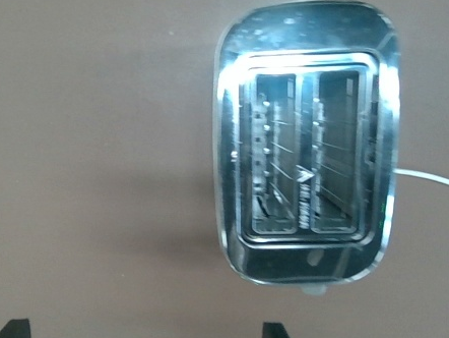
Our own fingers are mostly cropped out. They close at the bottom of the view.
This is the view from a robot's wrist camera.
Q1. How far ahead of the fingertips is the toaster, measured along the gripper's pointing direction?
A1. 18.6cm

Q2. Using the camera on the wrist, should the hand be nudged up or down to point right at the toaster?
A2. Up

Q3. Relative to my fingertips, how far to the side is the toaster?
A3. Right 13.0cm

